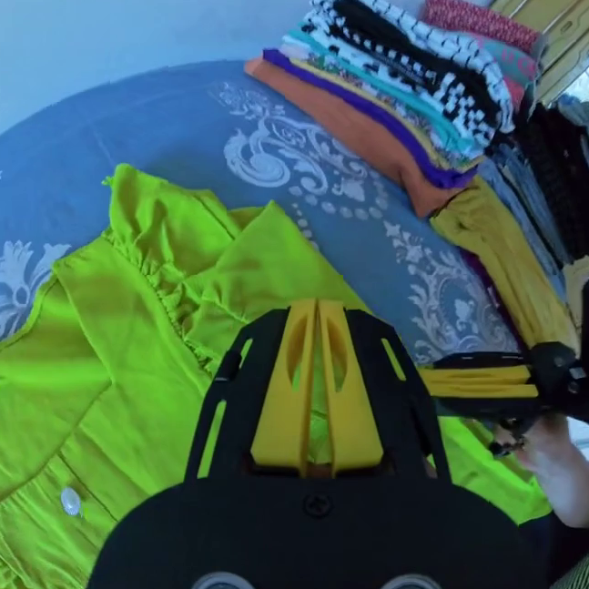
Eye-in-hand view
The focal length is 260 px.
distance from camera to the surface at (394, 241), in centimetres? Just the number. 40.9
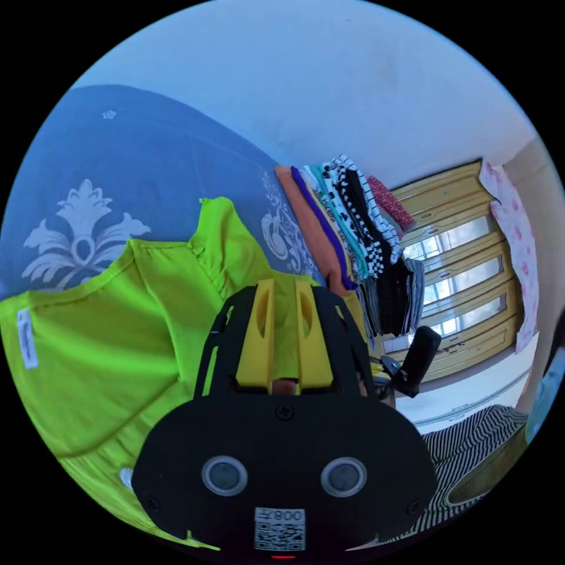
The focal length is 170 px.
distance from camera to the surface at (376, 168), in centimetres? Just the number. 89.6
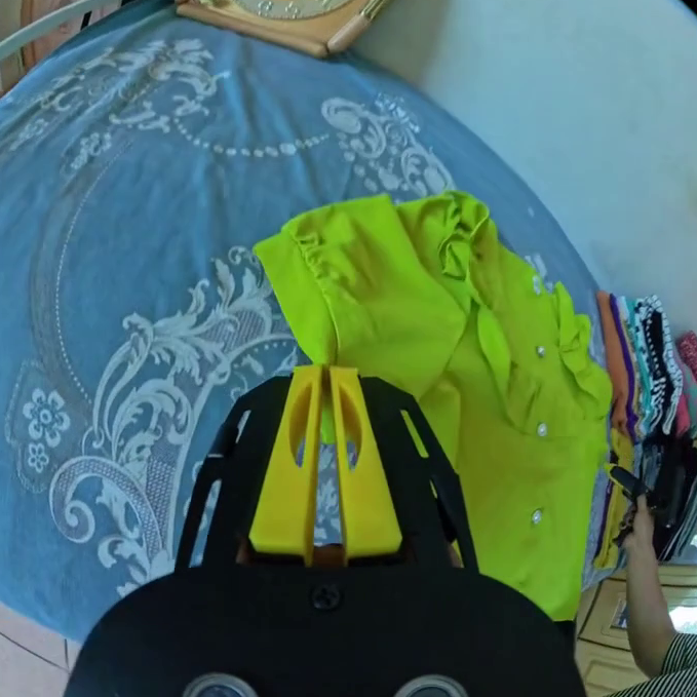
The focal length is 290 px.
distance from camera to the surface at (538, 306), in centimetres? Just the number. 56.8
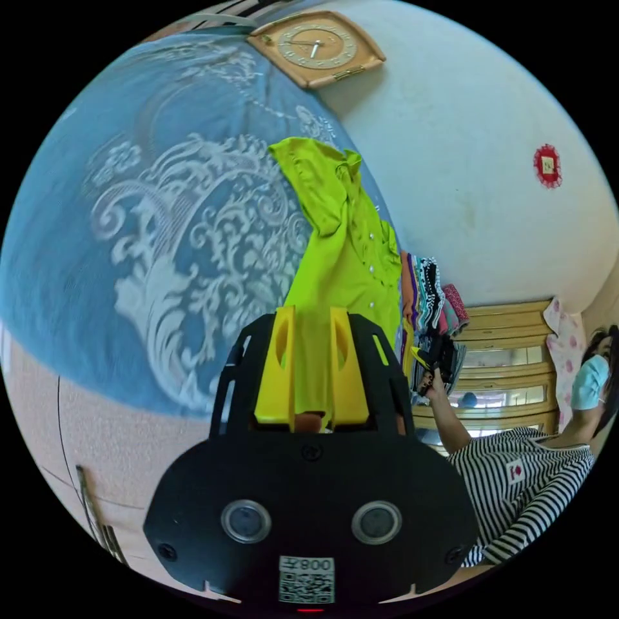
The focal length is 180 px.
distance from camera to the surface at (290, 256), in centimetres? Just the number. 32.5
